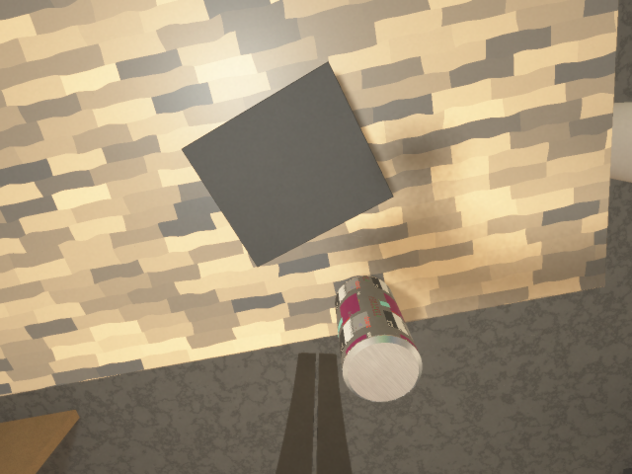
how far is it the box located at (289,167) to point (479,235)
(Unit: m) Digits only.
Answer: 0.221
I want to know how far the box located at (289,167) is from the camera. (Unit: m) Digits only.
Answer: 0.304
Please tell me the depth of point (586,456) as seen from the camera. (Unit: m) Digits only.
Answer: 1.515
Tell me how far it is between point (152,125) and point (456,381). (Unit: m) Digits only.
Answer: 1.427
